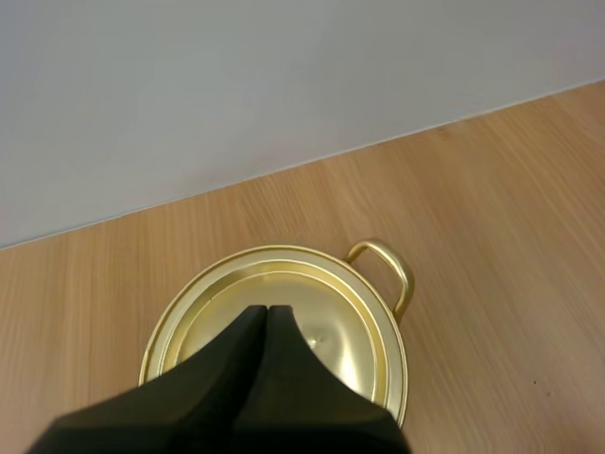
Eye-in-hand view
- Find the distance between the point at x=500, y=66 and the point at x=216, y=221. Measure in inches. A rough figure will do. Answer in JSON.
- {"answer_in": 12}
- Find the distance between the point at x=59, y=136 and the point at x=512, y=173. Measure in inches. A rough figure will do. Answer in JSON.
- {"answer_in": 16}
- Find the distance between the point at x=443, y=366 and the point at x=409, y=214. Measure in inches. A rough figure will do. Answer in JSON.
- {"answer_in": 5}
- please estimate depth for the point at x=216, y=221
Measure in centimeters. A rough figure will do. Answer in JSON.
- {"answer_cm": 37}
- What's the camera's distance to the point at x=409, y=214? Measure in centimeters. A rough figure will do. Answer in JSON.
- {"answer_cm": 35}
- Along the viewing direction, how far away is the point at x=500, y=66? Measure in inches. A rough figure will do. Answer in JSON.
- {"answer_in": 14}
